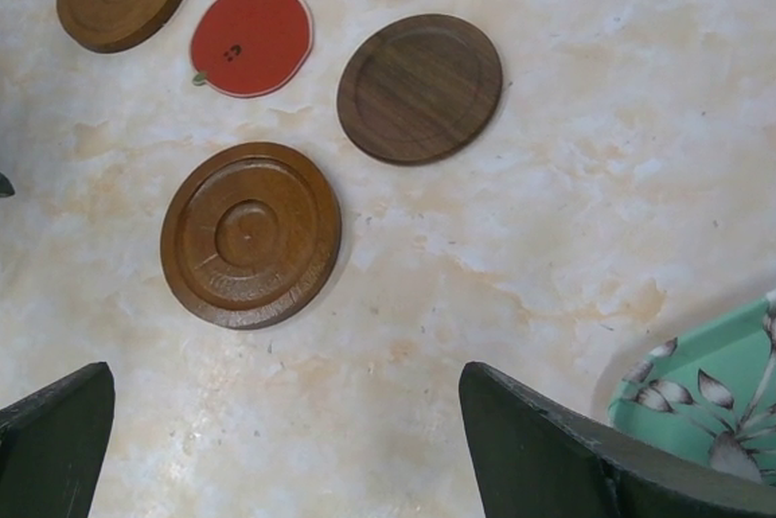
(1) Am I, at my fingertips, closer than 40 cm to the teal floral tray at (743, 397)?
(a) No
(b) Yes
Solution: b
